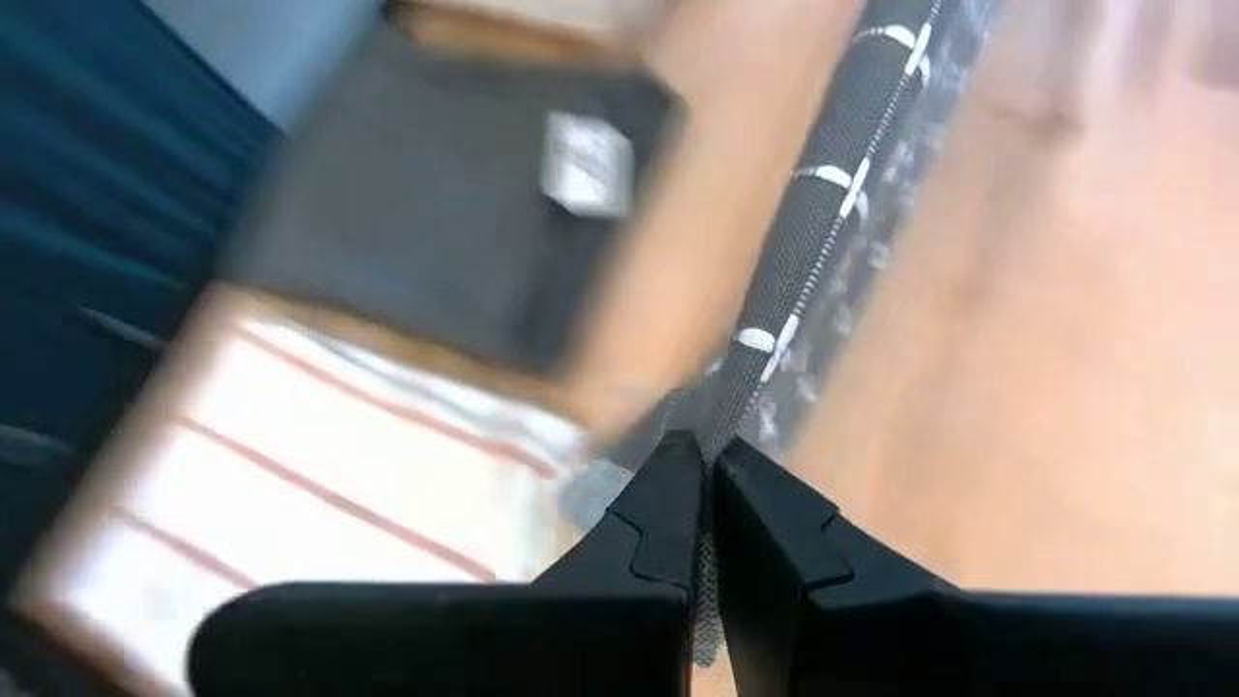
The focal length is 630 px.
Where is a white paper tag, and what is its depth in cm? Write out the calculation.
Pixel: (587, 157)
Endpoints: (582, 215), (594, 119)
Size in pixels = sqrt((594 - 582)**2 + (215 - 119)**2) = 97 px
Physical size ~ 6.0 cm
Distance from the camera = focal length * physical size / size in pixels = 630 * 6.0 / 97 = 39.0 cm
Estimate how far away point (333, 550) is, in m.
0.315
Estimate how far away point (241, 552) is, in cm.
32.4
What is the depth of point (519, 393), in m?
0.340
